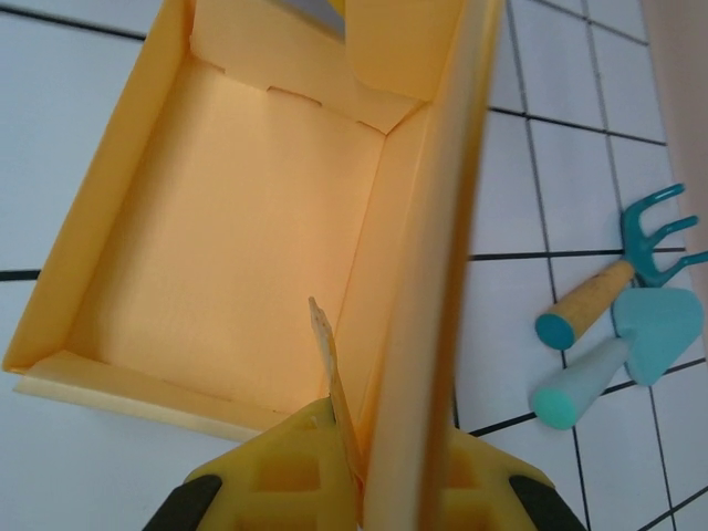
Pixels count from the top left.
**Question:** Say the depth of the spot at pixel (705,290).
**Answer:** approximately 404 mm

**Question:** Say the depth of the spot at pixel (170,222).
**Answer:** approximately 177 mm

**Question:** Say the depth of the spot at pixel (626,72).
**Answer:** approximately 389 mm

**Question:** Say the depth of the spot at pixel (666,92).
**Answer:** approximately 419 mm

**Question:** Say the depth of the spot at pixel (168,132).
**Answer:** approximately 181 mm

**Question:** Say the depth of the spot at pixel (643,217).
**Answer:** approximately 362 mm

